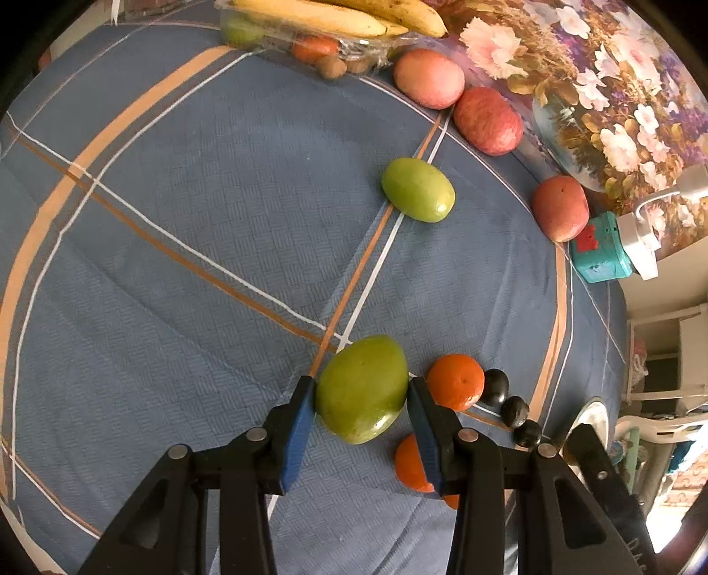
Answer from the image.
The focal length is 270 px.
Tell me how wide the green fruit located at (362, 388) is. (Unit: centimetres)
Around 4.2 cm across.
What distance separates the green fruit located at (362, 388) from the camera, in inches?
3.9 in.
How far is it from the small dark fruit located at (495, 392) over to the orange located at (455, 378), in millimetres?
Somewhere around 49 mm.
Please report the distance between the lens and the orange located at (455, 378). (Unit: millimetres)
The camera is 146 mm from the orange located at (455, 378).
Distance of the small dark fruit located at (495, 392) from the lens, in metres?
Maybe 0.168 m.
